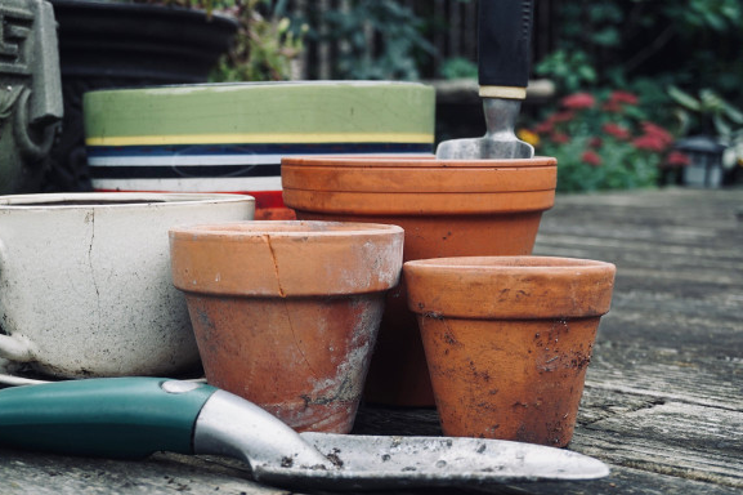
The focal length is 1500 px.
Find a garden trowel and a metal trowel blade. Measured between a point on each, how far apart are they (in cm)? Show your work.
Garden trowel: at (241, 435), depth ≈ 66.7 cm
Metal trowel blade: at (425, 464), depth ≈ 66.4 cm
Gap across the image ≈ 8.3 cm
Depth gap = 66.7 - 66.4 = 0.3 cm
Distance = √(gap across the image² + depth gap²) = √(8.3² + 0.3²) = 8.3 cm
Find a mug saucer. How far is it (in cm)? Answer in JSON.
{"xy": [23, 373], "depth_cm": 80.0}
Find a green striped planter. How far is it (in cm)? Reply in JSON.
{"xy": [246, 133], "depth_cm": 86.6}
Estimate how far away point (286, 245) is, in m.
0.691
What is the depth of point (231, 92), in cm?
85.9
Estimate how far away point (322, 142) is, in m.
0.872
